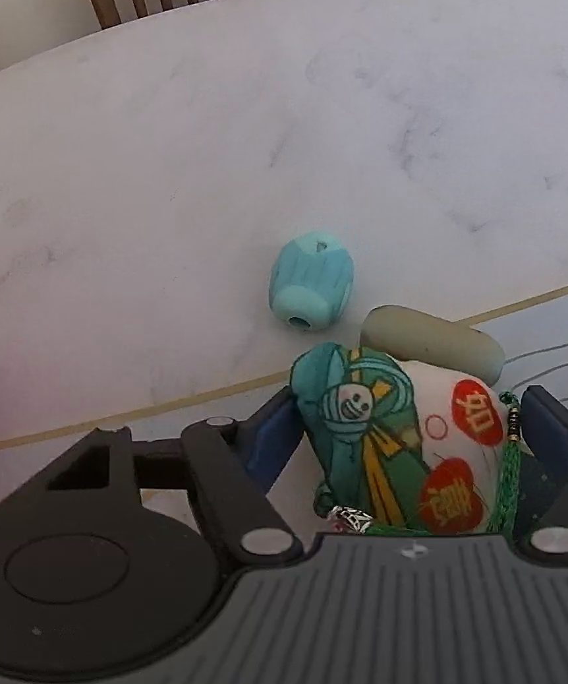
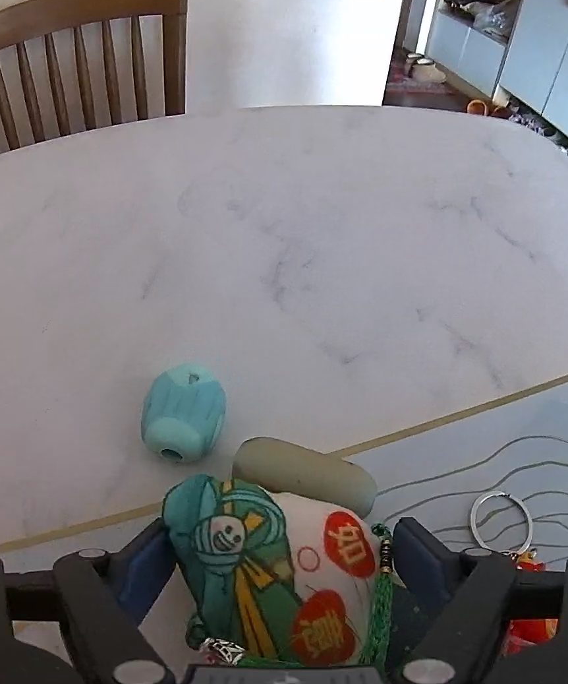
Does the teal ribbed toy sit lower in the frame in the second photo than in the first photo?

Yes.

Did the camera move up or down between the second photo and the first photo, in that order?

Down.

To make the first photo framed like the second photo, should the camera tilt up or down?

Up.

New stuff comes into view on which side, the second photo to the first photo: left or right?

Left.

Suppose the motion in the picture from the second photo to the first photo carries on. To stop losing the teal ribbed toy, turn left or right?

Right.

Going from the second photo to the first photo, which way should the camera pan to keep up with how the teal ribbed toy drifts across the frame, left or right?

Right.

